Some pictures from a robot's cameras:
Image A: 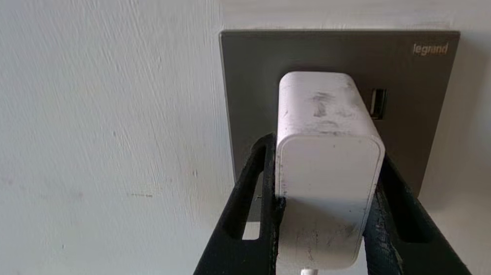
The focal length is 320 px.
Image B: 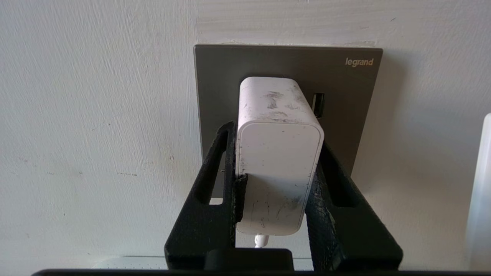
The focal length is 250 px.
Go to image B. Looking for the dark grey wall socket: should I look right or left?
Right.

